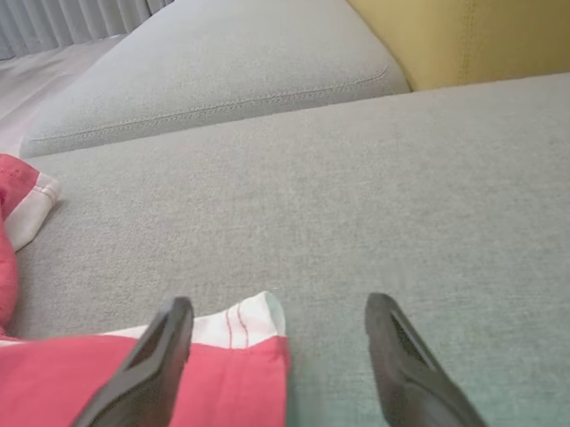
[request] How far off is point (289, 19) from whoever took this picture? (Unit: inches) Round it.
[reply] 31 inches.
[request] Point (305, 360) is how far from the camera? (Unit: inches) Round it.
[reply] 6 inches.
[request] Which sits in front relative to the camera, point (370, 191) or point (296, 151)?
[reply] Point (370, 191).
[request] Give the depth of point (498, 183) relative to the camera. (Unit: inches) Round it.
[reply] 9 inches.
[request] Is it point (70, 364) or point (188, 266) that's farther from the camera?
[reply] Point (188, 266).
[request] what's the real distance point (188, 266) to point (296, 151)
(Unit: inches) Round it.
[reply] 5 inches.
